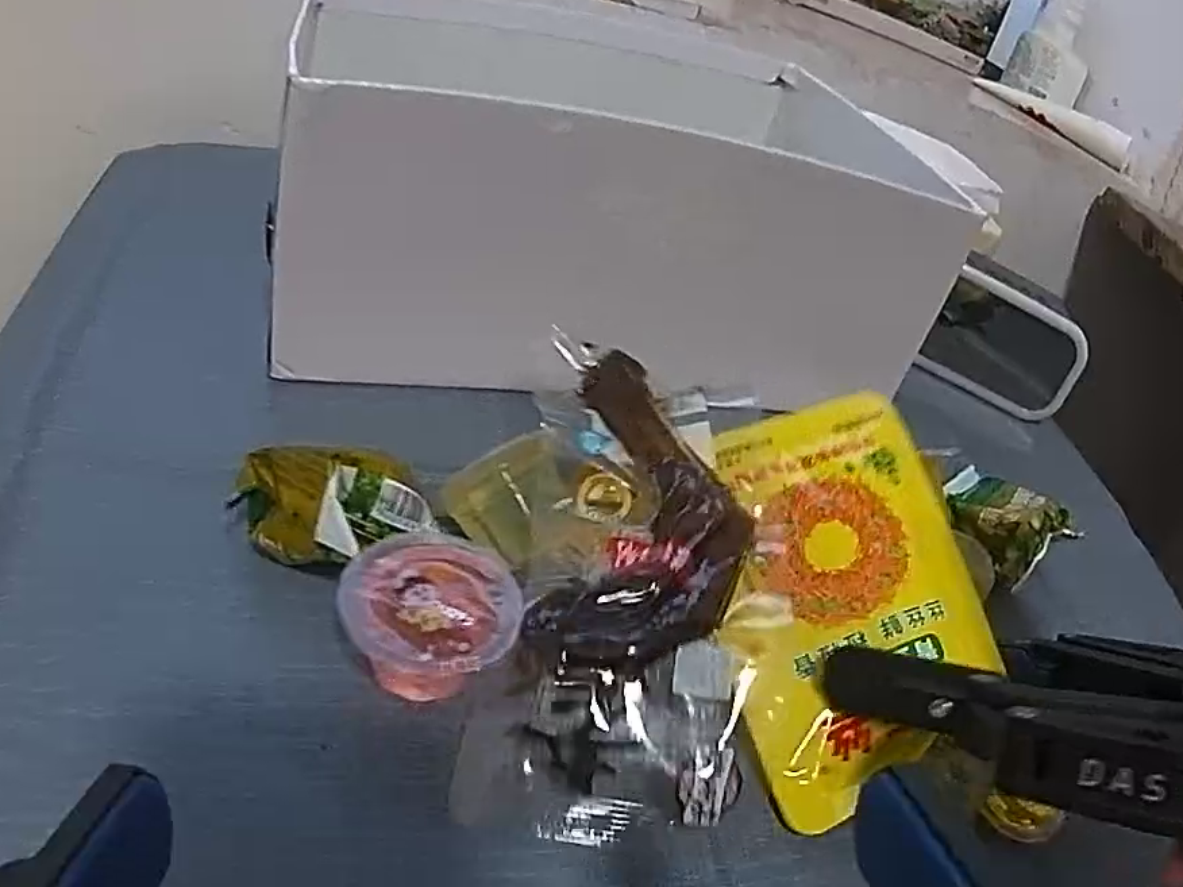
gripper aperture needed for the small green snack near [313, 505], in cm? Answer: about 3.4 centimeters
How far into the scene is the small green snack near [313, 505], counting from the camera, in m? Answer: about 0.224 meters
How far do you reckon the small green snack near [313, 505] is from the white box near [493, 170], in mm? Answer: about 127 millimeters
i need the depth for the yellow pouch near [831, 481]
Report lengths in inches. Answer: about 10.0 inches
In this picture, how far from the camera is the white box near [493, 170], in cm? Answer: about 25.7 centimeters
